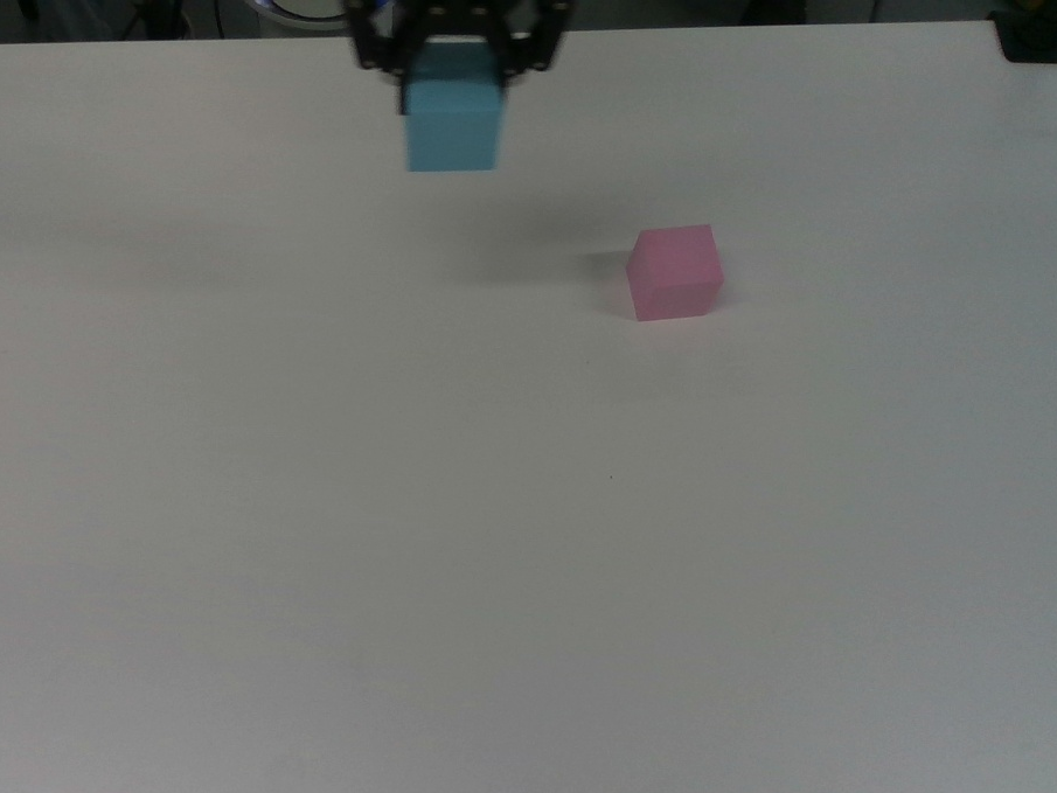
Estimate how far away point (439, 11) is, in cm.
61.6
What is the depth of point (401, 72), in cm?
66.9
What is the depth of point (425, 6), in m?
0.618
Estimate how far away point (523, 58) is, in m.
0.666
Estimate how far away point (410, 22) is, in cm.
65.2
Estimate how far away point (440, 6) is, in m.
0.613
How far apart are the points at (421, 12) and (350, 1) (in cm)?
4.2
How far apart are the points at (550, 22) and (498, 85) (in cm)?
6.0
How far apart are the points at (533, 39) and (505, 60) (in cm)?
2.5
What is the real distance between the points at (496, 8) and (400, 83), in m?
0.084
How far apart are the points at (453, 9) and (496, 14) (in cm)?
2.7
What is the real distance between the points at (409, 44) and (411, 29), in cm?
1.1
